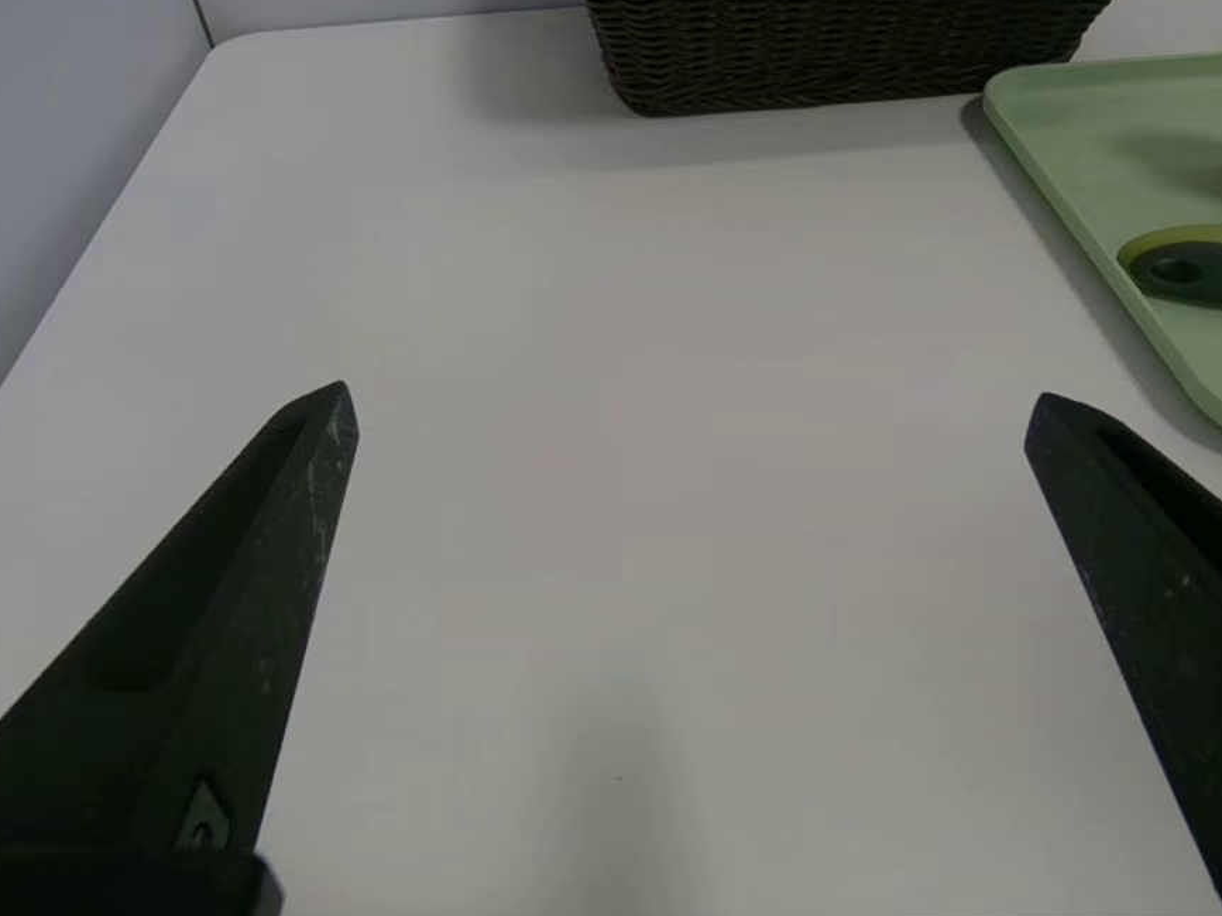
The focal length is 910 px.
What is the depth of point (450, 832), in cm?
22.0
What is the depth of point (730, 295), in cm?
36.1
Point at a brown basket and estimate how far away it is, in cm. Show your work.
Pixel: (751, 16)
Endpoints: (593, 21), (1091, 21)
Apparent span = 1091 - 593 = 498 px
Real span ≈ 24.1 cm
Depth = focal length × real span / apparent span = 910 × 24.1 / 498 = 44.0 cm
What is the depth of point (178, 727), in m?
0.070
